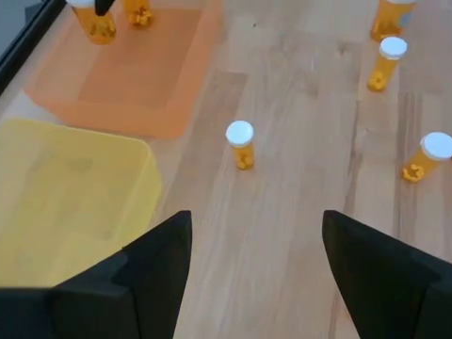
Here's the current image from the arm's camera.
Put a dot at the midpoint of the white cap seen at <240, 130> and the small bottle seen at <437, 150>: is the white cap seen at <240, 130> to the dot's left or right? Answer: left
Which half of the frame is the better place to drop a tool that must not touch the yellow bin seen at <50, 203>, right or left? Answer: right
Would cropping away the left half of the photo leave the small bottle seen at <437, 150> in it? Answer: yes
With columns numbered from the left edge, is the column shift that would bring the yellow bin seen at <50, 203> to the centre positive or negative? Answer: positive
